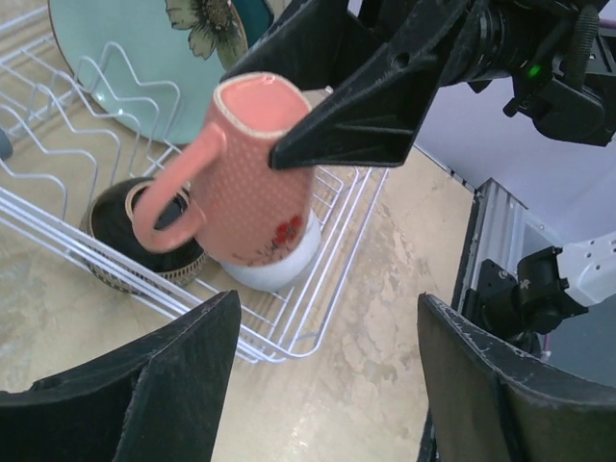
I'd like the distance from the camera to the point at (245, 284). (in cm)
Maybe 42.1 cm.
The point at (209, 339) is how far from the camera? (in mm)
Approximately 118 mm.
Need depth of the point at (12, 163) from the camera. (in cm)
About 41.4 cm from the camera.
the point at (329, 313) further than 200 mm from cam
Yes.
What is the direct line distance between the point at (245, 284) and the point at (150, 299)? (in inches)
3.5 in or so.
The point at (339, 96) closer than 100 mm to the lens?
No.
